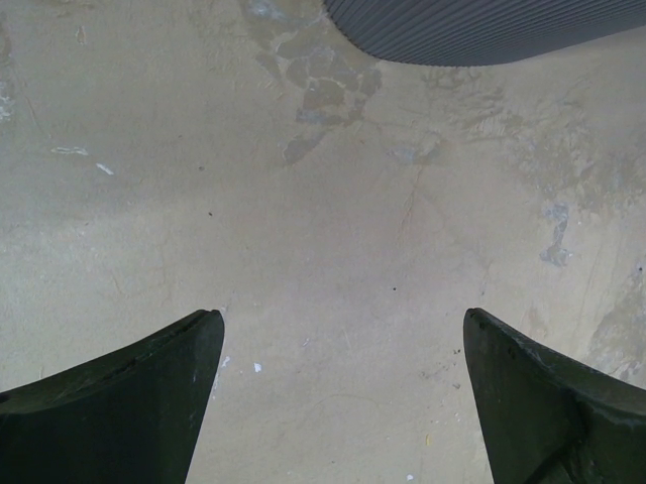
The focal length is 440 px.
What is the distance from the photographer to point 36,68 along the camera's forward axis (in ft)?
0.819

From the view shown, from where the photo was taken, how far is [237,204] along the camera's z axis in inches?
11.30

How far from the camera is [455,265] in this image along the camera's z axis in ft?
1.115

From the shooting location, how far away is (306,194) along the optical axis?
29.9 centimetres

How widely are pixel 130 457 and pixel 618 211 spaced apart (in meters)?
0.441

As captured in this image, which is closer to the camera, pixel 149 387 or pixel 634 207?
pixel 149 387

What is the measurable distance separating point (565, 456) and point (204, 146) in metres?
0.255

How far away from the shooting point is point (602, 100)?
36.7 cm

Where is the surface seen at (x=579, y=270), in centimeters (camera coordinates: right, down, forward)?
(23.8, 2.7, 38.0)

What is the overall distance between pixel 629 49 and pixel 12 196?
19.17 inches

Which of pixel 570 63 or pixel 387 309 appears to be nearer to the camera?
pixel 387 309

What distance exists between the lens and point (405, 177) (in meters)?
0.319

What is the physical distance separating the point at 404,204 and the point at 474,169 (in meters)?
0.068

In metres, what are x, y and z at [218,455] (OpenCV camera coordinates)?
(-0.071, 0.146, 0.301)

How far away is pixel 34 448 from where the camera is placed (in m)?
0.066

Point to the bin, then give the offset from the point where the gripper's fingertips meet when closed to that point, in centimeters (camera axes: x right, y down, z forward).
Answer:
(495, 25), offset (8.3, -13.8, 7.0)

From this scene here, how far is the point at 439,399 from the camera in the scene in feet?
1.146
